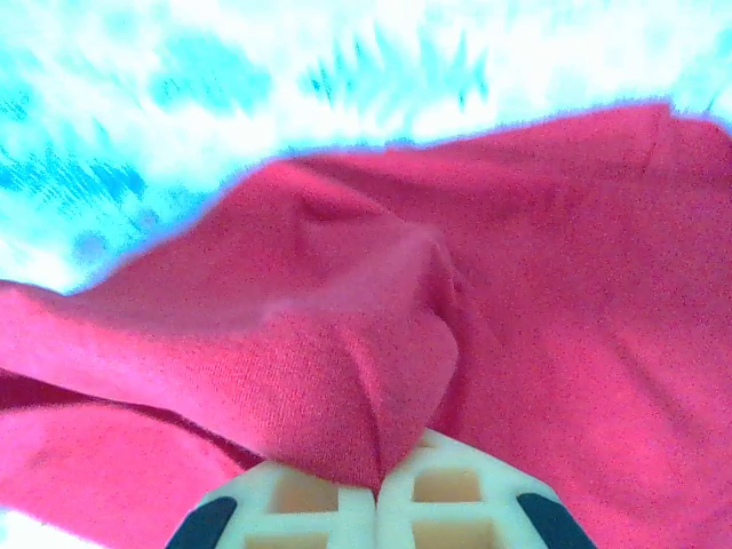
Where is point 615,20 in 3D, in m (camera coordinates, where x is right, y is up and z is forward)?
(0.193, 0.199, 0.346)

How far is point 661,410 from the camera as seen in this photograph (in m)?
0.24

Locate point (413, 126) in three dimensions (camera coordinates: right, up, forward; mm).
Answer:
(34, 114, 344)

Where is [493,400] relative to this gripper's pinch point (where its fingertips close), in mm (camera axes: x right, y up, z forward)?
(68, -35, 154)

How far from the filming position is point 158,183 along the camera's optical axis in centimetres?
36.3

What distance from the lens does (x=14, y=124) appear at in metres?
0.41

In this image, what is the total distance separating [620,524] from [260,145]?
1.118 ft

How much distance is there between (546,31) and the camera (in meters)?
0.35

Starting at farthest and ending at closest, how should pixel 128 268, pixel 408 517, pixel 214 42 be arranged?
1. pixel 214 42
2. pixel 128 268
3. pixel 408 517

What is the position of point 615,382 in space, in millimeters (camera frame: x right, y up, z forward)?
(137, -60, 245)

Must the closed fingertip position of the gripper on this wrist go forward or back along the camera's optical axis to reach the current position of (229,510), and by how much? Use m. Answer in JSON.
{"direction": "back", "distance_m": 0.031}

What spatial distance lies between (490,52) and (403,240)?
0.641 feet

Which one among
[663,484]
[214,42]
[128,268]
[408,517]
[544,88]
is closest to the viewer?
[408,517]

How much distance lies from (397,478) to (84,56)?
503mm

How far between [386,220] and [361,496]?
0.774 ft

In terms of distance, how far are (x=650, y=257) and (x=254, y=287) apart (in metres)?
0.24

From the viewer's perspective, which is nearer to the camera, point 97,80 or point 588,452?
point 588,452

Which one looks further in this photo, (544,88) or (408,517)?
(544,88)

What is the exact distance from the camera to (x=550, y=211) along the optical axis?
29.8cm

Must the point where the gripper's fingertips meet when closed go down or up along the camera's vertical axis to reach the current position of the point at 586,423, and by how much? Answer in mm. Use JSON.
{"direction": "down", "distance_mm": 45}

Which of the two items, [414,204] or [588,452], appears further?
[414,204]

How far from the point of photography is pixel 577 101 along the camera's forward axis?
330 millimetres

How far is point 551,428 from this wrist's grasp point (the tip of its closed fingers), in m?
0.18

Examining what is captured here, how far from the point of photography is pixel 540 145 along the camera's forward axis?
319mm

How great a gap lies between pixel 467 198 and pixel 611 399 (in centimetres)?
15.2

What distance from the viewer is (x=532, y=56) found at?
1.138 ft

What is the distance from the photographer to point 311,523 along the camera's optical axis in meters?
0.06
